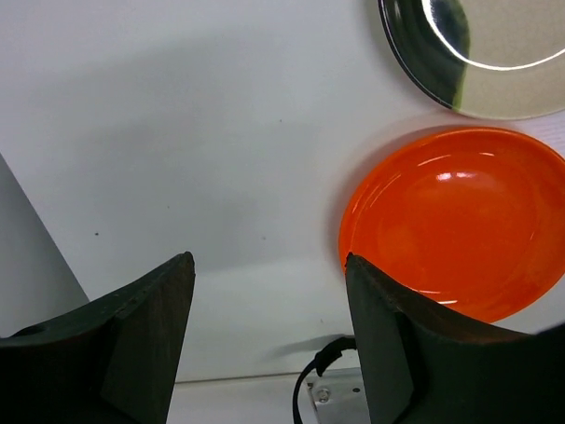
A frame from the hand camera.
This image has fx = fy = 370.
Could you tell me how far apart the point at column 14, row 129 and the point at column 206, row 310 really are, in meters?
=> 0.194 m
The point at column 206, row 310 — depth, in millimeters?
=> 308 mm
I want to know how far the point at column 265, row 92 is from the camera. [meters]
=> 0.223 m
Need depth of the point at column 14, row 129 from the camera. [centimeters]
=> 25.2 cm
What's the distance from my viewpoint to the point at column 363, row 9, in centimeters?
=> 19.8 cm
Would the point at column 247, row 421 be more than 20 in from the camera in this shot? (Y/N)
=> N
